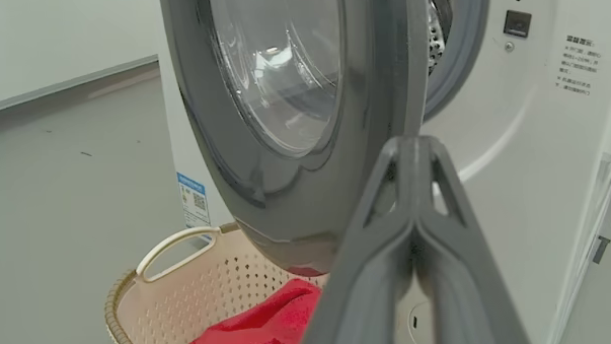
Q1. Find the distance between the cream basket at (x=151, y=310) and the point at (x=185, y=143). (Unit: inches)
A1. 8.9 inches

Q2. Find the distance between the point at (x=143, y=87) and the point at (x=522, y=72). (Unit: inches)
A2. 53.3 inches

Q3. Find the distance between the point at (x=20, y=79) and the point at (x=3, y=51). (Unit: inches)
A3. 2.5 inches

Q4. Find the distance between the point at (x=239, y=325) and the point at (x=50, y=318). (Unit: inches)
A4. 12.0 inches

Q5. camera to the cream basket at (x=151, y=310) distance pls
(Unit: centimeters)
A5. 63.4 centimeters

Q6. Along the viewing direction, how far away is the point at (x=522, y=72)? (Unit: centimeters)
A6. 41.8 centimeters

